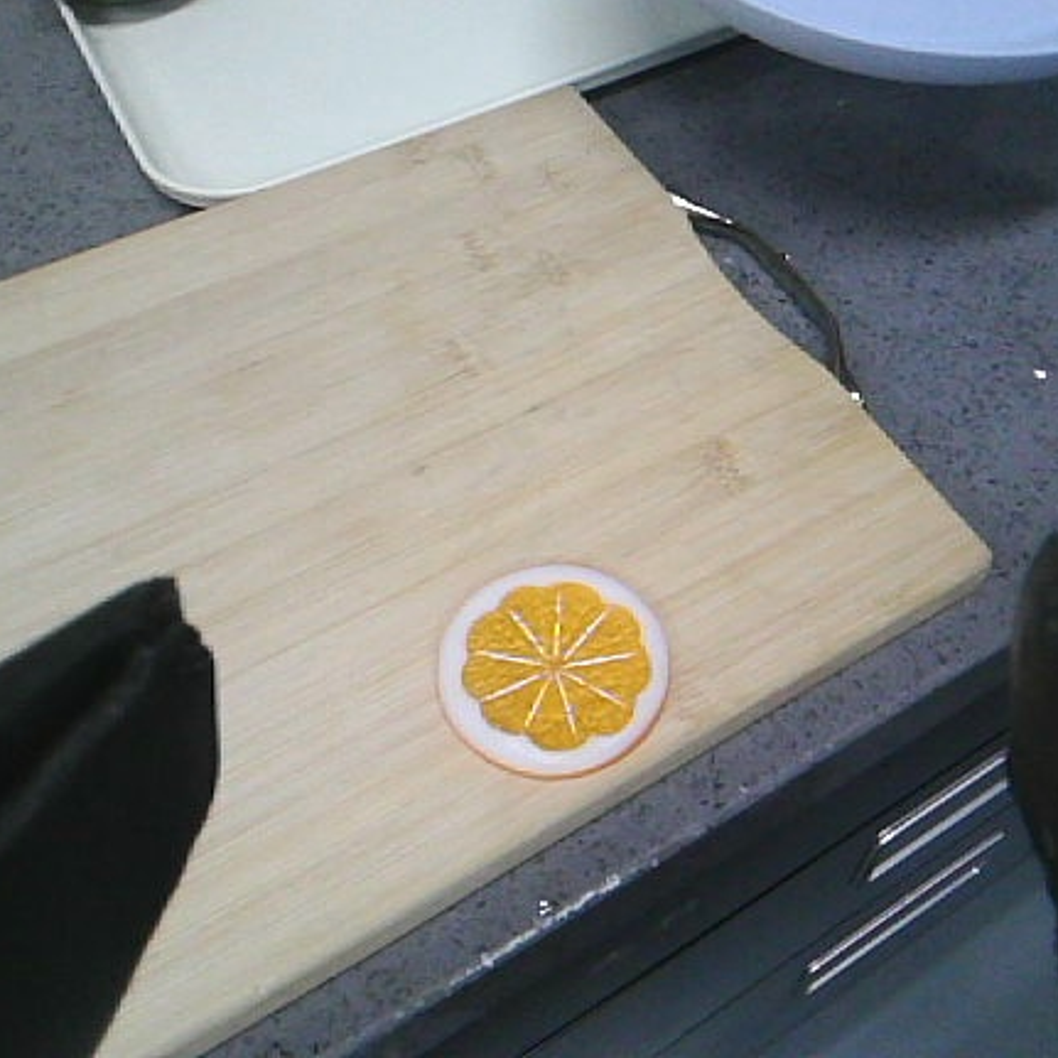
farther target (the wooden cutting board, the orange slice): The wooden cutting board.
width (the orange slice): 57 mm.
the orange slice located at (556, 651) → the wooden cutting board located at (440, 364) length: 104 mm.
